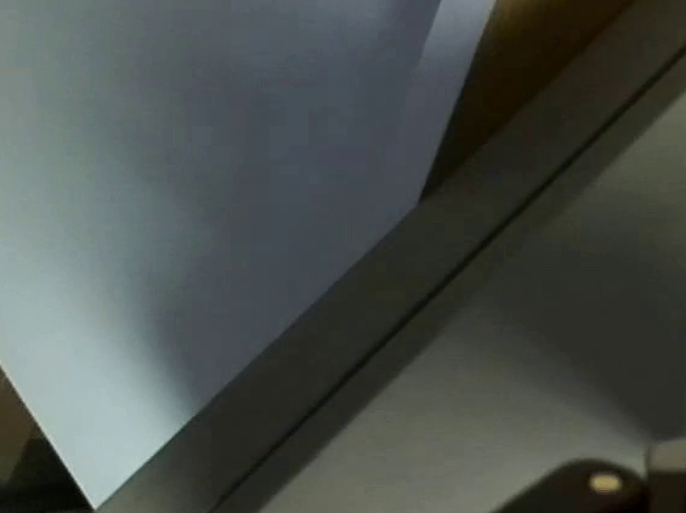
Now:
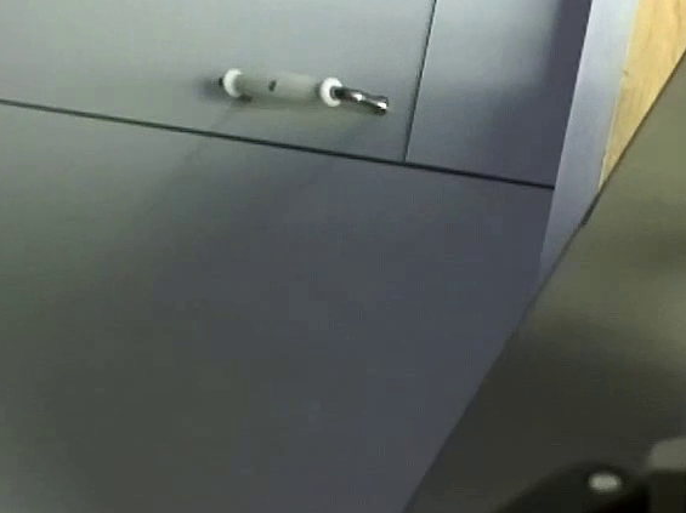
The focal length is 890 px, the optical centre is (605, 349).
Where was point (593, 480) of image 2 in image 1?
on the gripper
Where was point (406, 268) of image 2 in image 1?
out of view
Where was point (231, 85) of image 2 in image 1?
out of view
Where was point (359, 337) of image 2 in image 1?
out of view
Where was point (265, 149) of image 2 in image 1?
out of view
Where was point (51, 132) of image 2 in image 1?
out of view
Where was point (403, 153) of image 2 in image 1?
out of view
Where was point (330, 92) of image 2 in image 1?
out of view
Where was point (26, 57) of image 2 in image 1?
out of view
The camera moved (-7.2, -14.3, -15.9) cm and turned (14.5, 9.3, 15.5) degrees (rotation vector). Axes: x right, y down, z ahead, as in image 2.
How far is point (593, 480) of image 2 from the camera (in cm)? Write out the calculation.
Same point in image 1: it moves with the camera, so can't triangulate
Depth by eye ≈ 11.9 cm
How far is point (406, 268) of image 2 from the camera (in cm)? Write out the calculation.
Same point in image 1: out of view, so can't triangulate
Depth by eye ≈ 54.9 cm
